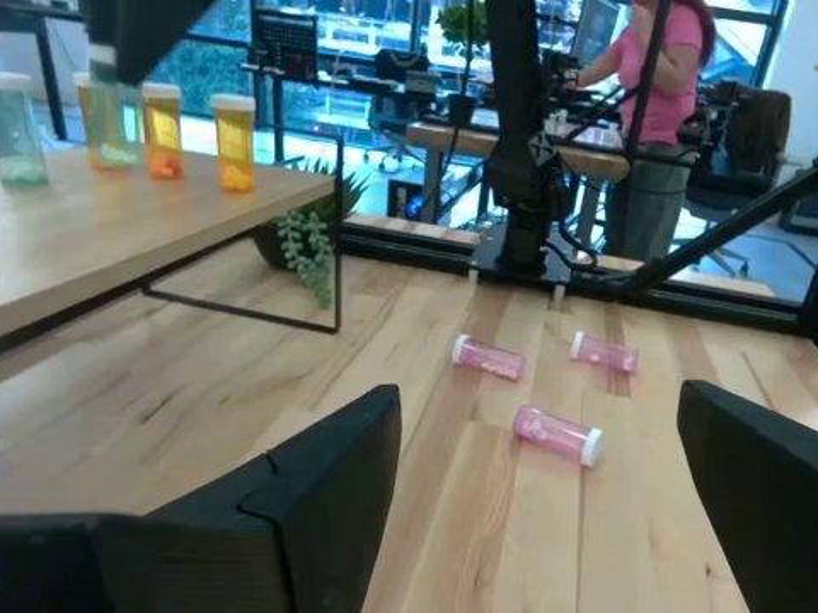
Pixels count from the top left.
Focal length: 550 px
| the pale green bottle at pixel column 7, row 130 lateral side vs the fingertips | left |
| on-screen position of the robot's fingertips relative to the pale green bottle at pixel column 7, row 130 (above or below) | below |
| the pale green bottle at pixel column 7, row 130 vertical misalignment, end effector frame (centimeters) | up by 4.6 |
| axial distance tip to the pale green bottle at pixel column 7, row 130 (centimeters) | 23.7 |
